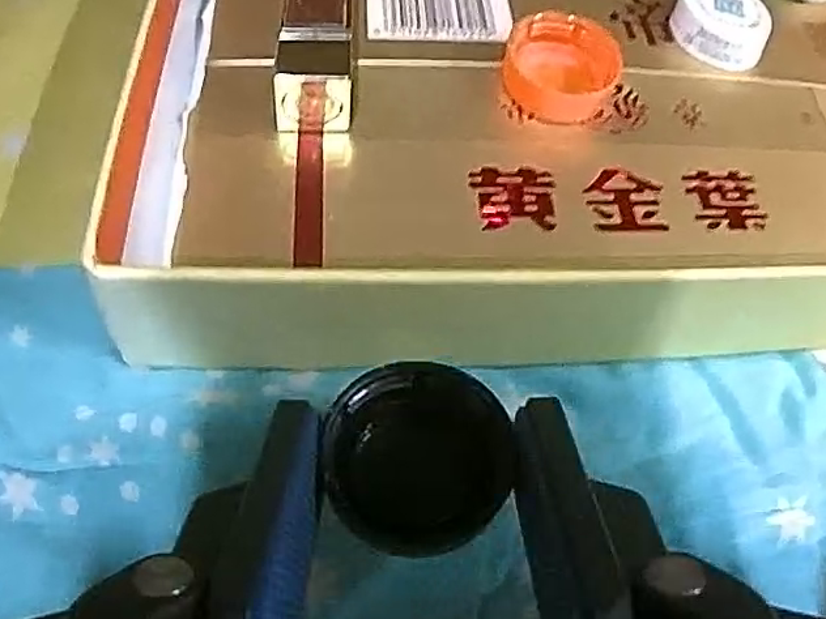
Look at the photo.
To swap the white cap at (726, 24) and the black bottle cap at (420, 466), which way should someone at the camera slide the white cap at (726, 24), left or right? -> Left
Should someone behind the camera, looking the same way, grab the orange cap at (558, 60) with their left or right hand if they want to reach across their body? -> Left
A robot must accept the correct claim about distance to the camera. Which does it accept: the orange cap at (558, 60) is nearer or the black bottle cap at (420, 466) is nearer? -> The black bottle cap is nearer
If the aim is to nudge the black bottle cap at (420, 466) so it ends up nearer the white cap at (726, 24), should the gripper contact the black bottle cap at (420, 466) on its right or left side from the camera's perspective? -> Left
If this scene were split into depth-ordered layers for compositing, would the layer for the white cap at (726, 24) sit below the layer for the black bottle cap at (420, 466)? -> Yes
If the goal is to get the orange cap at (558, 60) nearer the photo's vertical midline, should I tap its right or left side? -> Right
